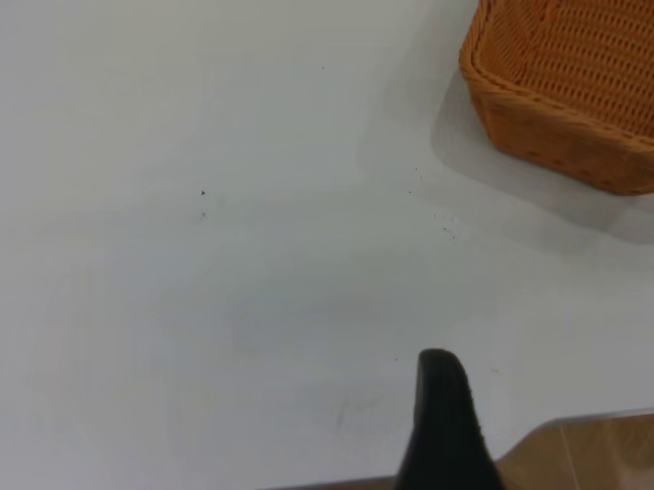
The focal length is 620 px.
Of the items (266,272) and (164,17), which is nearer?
(266,272)

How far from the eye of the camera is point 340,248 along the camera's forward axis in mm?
481

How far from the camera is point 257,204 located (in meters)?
0.501

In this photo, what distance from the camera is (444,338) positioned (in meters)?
0.444

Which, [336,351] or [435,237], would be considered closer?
[336,351]

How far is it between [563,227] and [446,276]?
0.101 metres

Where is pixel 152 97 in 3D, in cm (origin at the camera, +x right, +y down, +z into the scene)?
(-16.0, -13.6, 55.3)

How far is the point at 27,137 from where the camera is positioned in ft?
1.765

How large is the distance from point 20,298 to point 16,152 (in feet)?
0.451

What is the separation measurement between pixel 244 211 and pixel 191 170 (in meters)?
0.061

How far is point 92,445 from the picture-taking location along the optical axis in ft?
1.378

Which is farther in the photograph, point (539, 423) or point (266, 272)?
point (266, 272)

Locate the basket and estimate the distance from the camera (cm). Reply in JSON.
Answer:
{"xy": [561, 124], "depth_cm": 41.2}

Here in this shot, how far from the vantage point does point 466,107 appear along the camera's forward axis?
53.8 cm

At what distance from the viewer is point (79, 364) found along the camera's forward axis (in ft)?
1.462

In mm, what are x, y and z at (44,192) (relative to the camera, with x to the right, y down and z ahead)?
(-235, -49, 512)

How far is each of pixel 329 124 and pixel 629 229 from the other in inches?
9.95

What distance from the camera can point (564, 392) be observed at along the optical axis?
425mm
